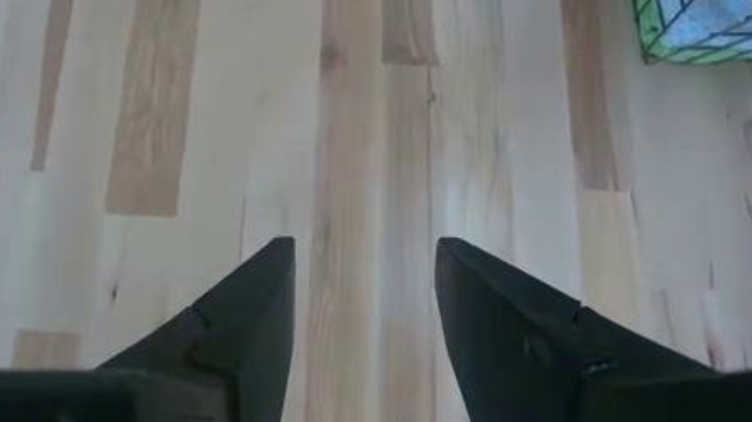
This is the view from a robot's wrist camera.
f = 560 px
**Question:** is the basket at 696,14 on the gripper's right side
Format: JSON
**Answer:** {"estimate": true}

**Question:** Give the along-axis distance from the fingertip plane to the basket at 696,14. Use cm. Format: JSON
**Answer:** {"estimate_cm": 25}

